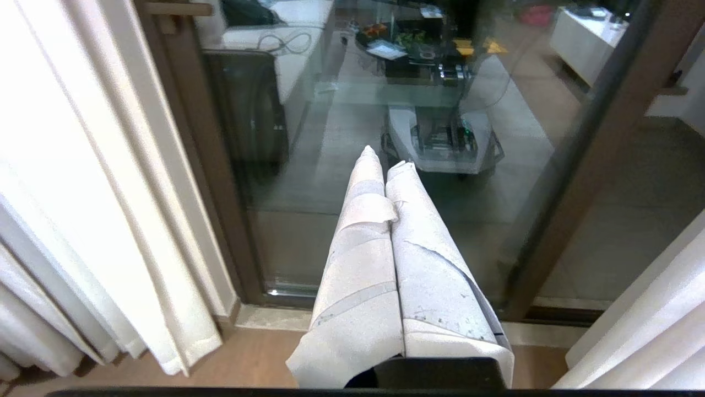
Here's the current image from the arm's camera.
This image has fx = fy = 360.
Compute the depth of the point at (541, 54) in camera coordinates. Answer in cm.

Approximately 69.1 centimetres

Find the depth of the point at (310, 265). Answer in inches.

Approximately 46.2 inches

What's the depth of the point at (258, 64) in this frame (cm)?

Approximately 73.1 centimetres

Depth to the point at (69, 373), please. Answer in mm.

Approximately 1059 millimetres

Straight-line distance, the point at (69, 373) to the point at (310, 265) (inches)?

Approximately 30.8 inches

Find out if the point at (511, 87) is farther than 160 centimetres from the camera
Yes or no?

No

